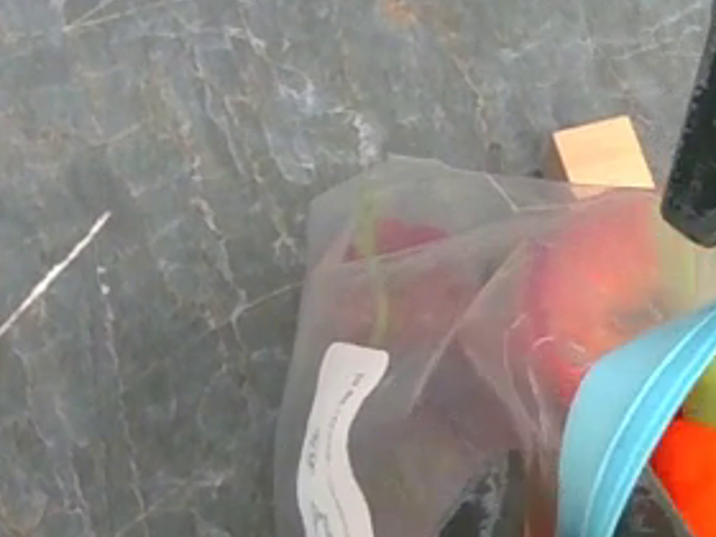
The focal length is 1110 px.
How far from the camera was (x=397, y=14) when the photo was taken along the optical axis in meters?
0.441

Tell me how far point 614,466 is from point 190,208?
0.304 meters

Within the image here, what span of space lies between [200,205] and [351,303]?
0.226 ft

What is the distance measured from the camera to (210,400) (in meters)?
0.391

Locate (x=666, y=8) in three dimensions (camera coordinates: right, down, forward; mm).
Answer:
(126, -107, 443)

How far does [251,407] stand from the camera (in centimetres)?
39.0

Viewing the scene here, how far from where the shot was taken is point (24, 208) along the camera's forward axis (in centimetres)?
41.4

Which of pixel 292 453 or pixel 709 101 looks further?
pixel 292 453

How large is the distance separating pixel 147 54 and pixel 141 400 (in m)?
0.130

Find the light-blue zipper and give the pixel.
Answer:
(602, 438)

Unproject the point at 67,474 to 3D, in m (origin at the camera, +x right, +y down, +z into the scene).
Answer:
(-0.092, 0.068, 0.383)

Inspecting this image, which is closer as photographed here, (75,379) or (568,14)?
(75,379)

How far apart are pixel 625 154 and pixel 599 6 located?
8.6cm

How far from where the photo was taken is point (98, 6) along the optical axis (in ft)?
1.446

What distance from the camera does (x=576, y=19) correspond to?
1.447 feet

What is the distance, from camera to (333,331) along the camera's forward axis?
38.5 cm

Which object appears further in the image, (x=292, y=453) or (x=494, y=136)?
(x=494, y=136)

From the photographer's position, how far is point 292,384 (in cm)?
37.8
